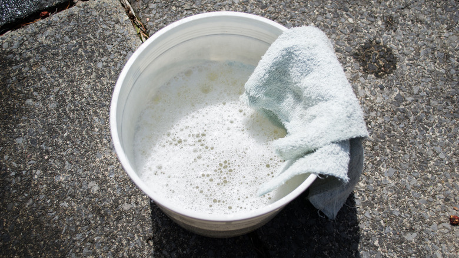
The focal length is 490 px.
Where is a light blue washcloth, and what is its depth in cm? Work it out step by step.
Position in the image: (311, 115)
Edges: (286, 30), (334, 217)
Apparent size = sqrt((334 - 286)^2 + (217 - 30)^2) = 193 px
Actual size: about 24.8 cm
Depth = focal length * actual size / apparent size = 490 * 24.8 / 193 = 63.0 cm
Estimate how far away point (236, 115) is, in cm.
73.8
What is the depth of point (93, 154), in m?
0.75
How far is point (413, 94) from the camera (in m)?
0.80
